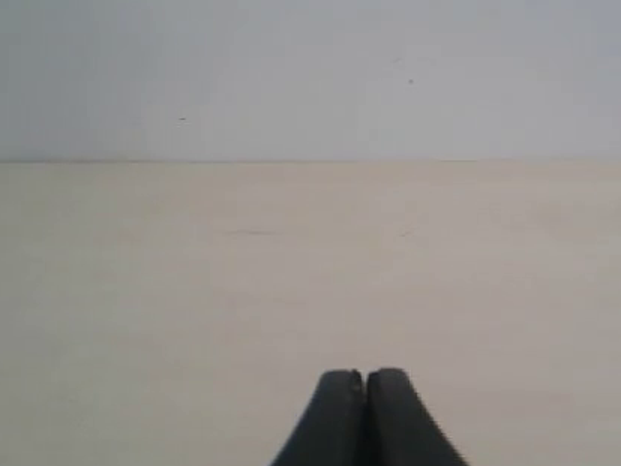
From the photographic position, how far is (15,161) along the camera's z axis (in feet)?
2.30

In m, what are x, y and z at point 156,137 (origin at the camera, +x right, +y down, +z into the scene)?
(-0.141, -0.089, 0.689)

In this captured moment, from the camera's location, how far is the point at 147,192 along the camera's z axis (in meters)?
0.64

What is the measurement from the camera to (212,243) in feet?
1.85

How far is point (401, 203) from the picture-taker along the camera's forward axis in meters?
0.62

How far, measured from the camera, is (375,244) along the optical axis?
1.836 ft

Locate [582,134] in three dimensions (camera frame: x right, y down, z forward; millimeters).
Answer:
(255, -93, 680)

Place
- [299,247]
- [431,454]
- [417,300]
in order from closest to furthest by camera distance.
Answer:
[431,454] → [417,300] → [299,247]

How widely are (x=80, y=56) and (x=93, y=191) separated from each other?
0.12 m

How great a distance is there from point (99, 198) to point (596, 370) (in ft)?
1.34

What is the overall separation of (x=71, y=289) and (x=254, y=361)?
5.87 inches

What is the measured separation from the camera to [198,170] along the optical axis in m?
0.68

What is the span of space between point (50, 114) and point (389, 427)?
64.8 cm

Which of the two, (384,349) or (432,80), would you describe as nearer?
(384,349)

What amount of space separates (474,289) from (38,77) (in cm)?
42.2

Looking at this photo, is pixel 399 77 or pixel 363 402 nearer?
pixel 363 402

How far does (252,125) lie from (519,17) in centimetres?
25.4

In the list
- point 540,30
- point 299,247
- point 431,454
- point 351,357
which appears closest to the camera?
point 431,454

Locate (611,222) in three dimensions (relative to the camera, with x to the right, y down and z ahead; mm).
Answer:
(244, -8, 589)

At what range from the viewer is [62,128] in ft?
2.26

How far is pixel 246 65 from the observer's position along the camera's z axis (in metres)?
0.65

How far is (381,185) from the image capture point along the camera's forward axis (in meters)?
0.65
